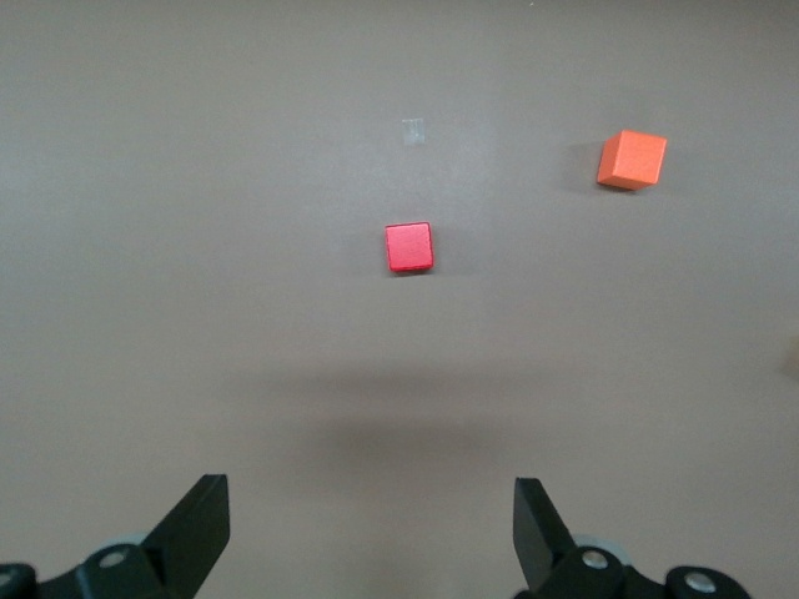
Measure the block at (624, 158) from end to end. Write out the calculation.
Actual size ≈ 6.2 cm
Opposite edges: (602, 154), (660, 166)
Size in the image = √((660 - 602)² + (166 - 154)²) = 59 px
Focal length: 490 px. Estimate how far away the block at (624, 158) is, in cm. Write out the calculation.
Distance = focal length · actual size / size in the image = 490 · 6.2 / 59 = 51.5 cm
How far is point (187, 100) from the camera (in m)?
0.560
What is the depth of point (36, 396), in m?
0.600
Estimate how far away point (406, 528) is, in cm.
60.9
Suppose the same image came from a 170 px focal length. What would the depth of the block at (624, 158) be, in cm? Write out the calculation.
Distance = focal length · actual size / size in the image = 170 · 6.2 / 59 = 17.9 cm
